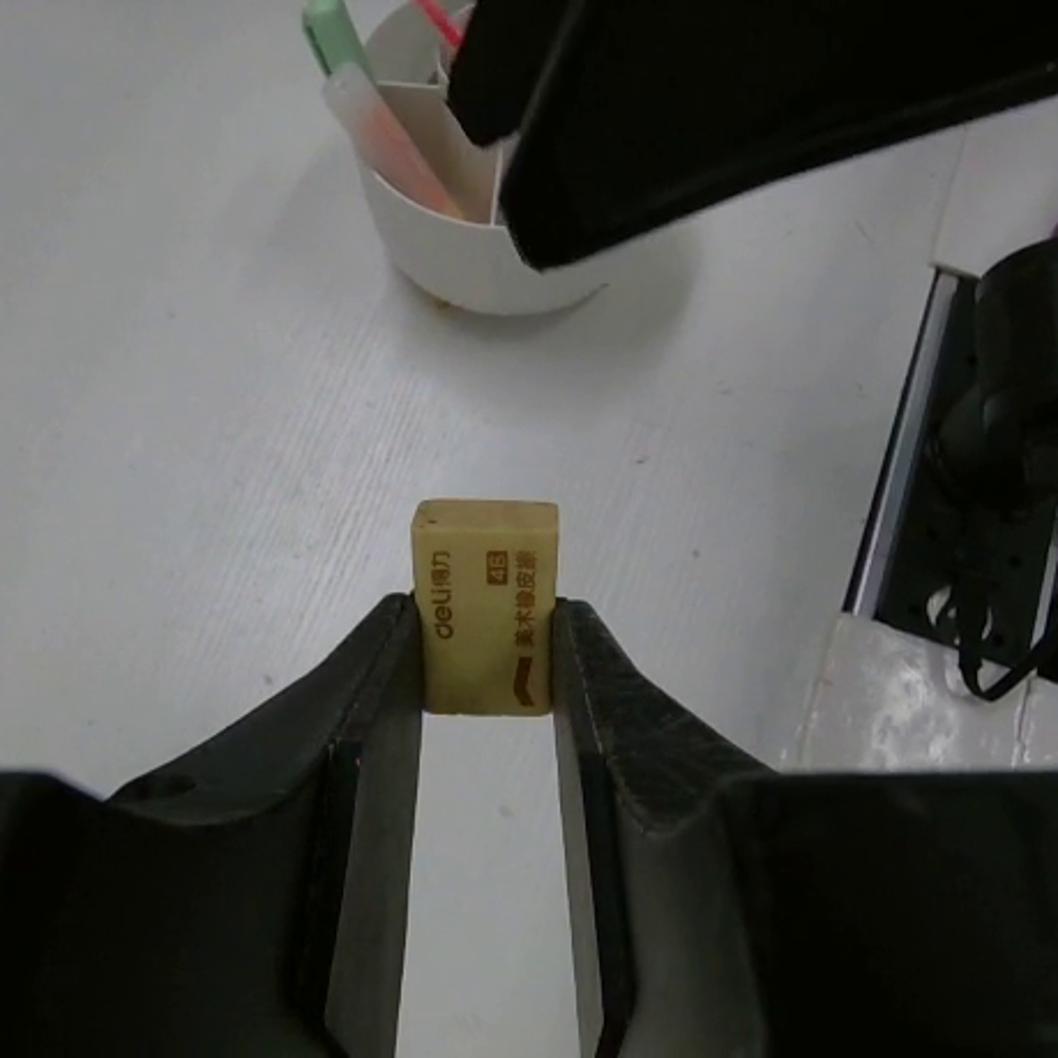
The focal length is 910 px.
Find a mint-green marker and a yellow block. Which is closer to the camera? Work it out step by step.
Mint-green marker: pixel (328, 26), depth ≈ 36.7 cm
Yellow block: pixel (482, 552), depth ≈ 13.4 cm
Comparison: 13.4 < 36.7
Closer to the camera: yellow block
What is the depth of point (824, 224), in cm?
49.7
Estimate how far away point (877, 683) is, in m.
0.417
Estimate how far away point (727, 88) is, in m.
0.102
